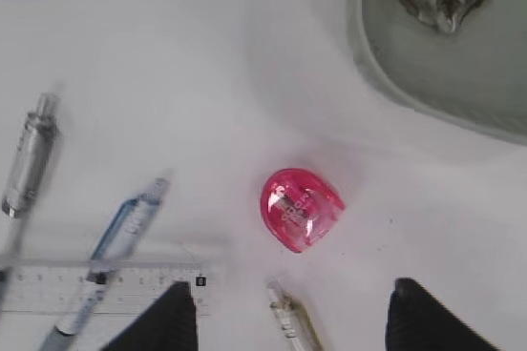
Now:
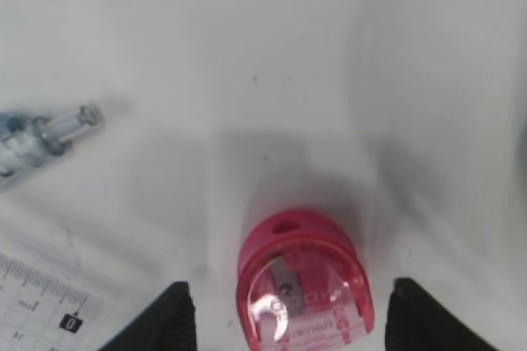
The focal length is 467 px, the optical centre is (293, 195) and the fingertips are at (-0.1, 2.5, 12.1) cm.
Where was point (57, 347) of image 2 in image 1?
[200, 297]
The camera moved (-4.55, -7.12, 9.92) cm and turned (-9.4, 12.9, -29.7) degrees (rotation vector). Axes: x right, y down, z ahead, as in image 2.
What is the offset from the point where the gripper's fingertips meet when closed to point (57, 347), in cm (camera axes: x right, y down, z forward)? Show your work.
Same point in image 1: (200, 297)
Lens distortion: small
Corrected for the turn = (200, 297) rotated by (9.4, -12.9, 29.7) degrees = (68, 136)
Disparity in y = 136 − 347 = -211 px
Pixels from centre = 136 − 195 = -59 px
Depth = (focal length × move down − pixels from centre × move ahead) ÷ disparity = (467 × (-7.12) − (-59) × 9.92) ÷ (-211) = (-3325.04 − (-585.28)) ÷ (-211) = -2739.76 ÷ (-211) = 13.0 cm
Right of the camera = (x − centre x) × depth ÷ focal length = (57 − 293) × 13.0 ÷ 467 = -6.6 cm
Down from the camera = (y − centre y) × depth ÷ focal length = (347 − 195) × 13.0 ÷ 467 = 4.2 cm
From the fingertips = (right, down, depth) − fingertips = (-6.6, 4.2, 13.0) − (-0.1, 2.5, 12.1) = (-6.5, 1.7, 0.9) cm
Between the fingers? no
